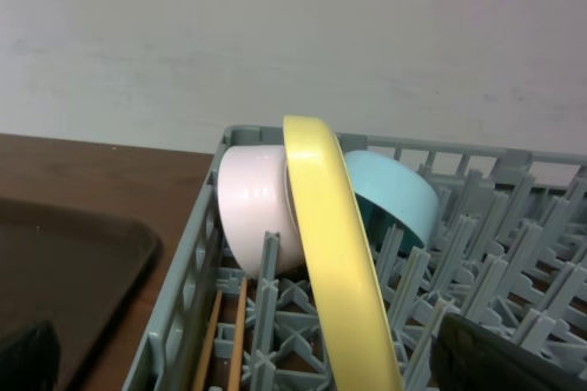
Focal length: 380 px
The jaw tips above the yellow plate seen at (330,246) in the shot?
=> no
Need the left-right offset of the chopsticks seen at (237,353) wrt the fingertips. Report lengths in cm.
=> left: 0.2 cm
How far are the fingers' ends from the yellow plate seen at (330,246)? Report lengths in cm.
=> 5.7 cm
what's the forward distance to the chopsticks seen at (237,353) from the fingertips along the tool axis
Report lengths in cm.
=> 13.2 cm
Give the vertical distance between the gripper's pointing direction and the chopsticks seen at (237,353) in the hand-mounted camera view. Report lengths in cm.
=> down: 13.4 cm
